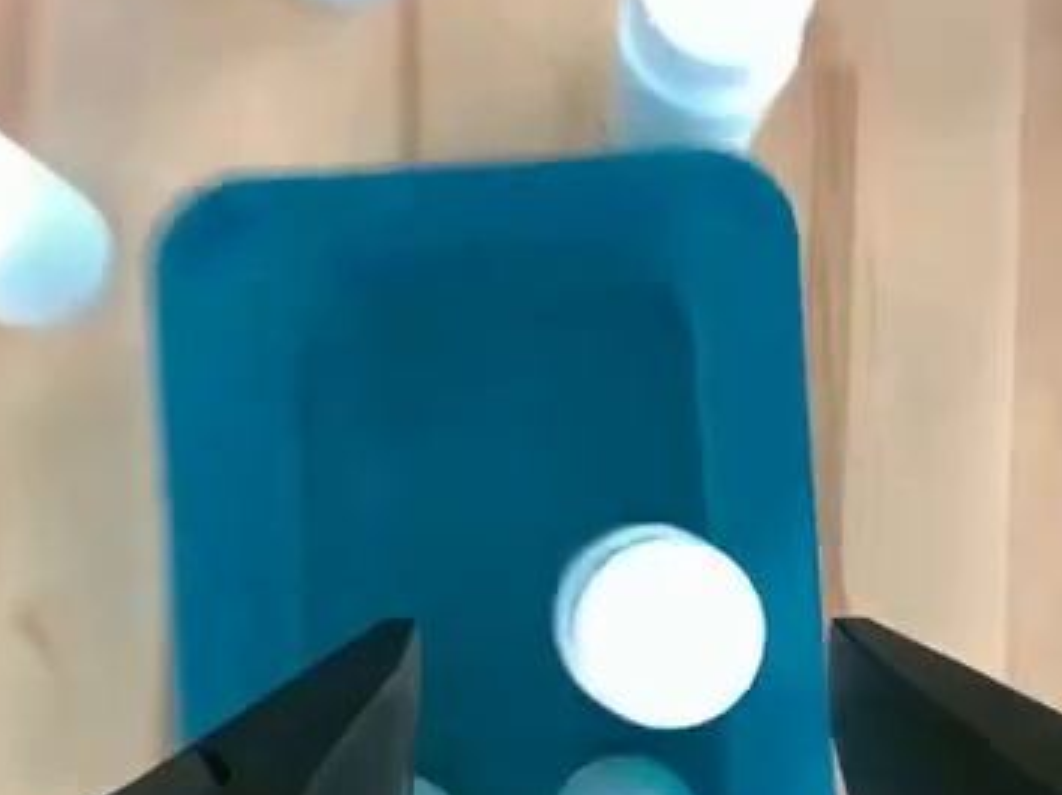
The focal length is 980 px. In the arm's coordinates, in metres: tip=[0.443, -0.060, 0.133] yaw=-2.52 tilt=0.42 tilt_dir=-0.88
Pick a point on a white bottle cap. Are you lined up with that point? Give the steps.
White bottle cap: at (661, 610)
Where the gripper would land: (626, 630)
Error right in the picture ~ 0.007 m
Error up in the picture ~ 0.004 m
Picture right, in the arm's axes = (cos(yaw), sin(yaw)) = (cos(-2.52), sin(-2.52)) = (-0.813, -0.582)
Picture up, in the arm's axes = (-sin(yaw), cos(yaw)) = (0.582, -0.813)
Move = error right * picture right + error up * picture up = 0.007 * (-0.813, -0.582) + 0.004 * (0.582, -0.813) = (-0.003, -0.007) m
New position = tip + move = (0.443, -0.060) + (-0.003, -0.007) = (0.440, -0.067) m
Distance to move = sqrt((-0.003)**2 + (-0.007)**2) = 0.008 m
Lined up (within 0.02 m)? 0.008 < 0.02, so yes
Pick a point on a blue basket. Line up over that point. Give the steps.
Blue basket: at (481, 349)
Where the gripper would land: (626, 630)
Error right in the picture ~ -0.034 m
Error up in the picture ~ 0.067 m
Picture right, in the arm's axes = (cos(yaw), sin(yaw)) = (cos(-2.52), sin(-2.52)) = (-0.813, -0.582)
Picture up, in the arm's axes = (-sin(yaw), cos(yaw)) = (0.582, -0.813)
Move = error right * picture right + error up * picture up = -0.034 * (-0.813, -0.582) + 0.067 * (0.582, -0.813) = (0.067, -0.035) m
New position = tip + move = (0.443, -0.060) + (0.067, -0.035) = (0.510, -0.095) m
Distance to move = sqrt(0.067**2 + (-0.035)**2) = 0.076 m
Lined up to begin with (within 0.02 m)? 0.076 >= 0.02, so no
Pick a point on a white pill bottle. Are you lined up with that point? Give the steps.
White pill bottle: at (715, 25)
Where the gripper would land: (626, 630)
Error right in the picture ~ 0.018 m
Error up in the picture ~ 0.115 m
Picture right, in the arm's axes = (cos(yaw), sin(yaw)) = (cos(-2.52), sin(-2.52)) = (-0.813, -0.582)
Picture up, in the arm's axes = (-sin(yaw), cos(yaw)) = (0.582, -0.813)
Move = error right * picture right + error up * picture up = 0.018 * (-0.813, -0.582) + 0.115 * (0.582, -0.813) = (0.052, -0.104) m
New position = tip + move = (0.443, -0.060) + (0.052, -0.104) = (0.495, -0.164) m
Distance to move = sqrt(0.052**2 + (-0.104)**2) = 0.116 m
Lined up (within 0.02 m)? 0.116 >= 0.02, so no
